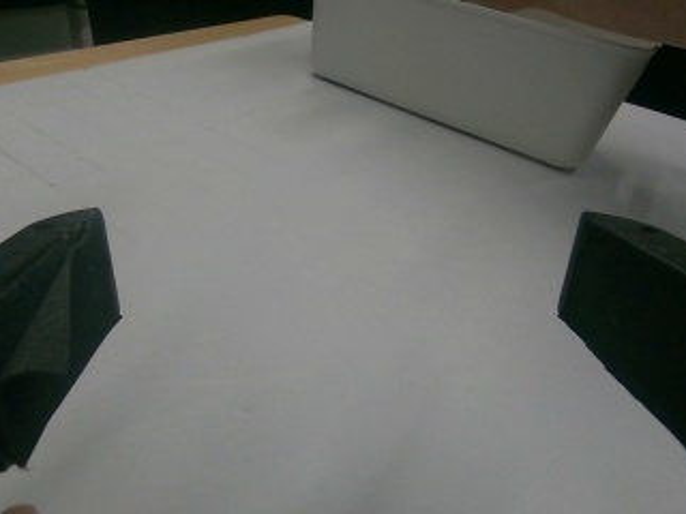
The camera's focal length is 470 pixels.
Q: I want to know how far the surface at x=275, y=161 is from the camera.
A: 39.2 cm
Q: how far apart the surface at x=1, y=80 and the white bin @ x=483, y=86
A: 46.3 cm
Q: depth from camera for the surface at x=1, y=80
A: 42.0 cm
